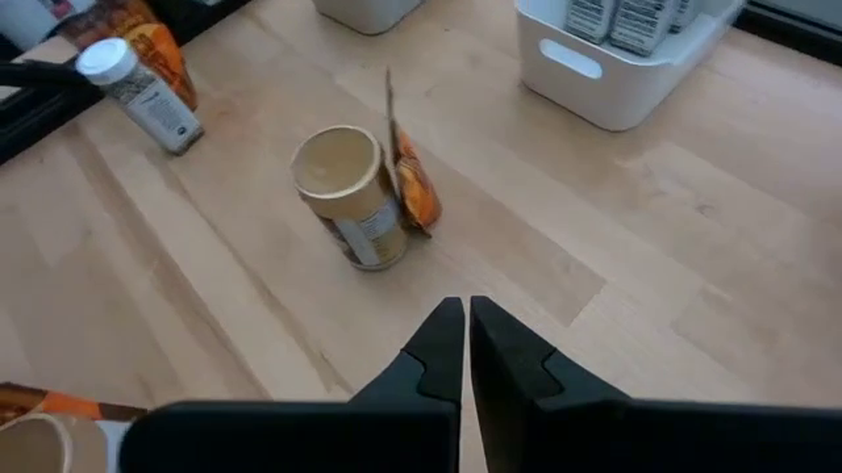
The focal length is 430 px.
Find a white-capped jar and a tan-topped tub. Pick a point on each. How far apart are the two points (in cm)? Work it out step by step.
White-capped jar: pixel (138, 91), depth ≈ 38.0 cm
Tan-topped tub: pixel (351, 191), depth ≈ 25.2 cm
Gap in the image plane ≈ 23.8 cm
Depth gap = 38.0 − 25.2 = 12.8 cm
Total distance = √(gap in the image plane² + depth gap²) = √(23.8² + 12.8²) = 27.0 cm
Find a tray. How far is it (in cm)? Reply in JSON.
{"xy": [619, 72], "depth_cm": 31.8}
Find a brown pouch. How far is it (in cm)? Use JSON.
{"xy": [411, 184], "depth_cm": 29.7}
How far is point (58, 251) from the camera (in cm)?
40.7
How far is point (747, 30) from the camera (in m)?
0.406
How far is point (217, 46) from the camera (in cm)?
52.4
